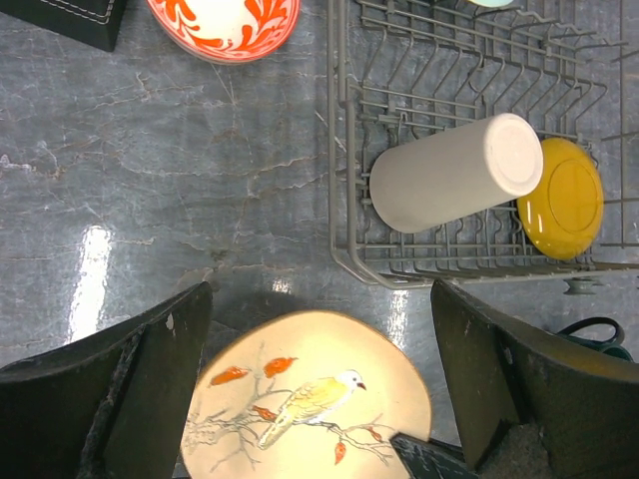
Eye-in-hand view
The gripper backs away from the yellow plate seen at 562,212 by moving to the left.
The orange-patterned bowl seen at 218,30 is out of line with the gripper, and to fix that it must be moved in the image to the right.
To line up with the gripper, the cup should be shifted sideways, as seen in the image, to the left.
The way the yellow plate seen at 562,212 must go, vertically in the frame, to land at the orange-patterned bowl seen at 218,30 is up.
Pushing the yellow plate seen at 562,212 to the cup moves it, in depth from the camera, closer
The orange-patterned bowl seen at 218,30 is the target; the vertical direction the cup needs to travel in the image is up.
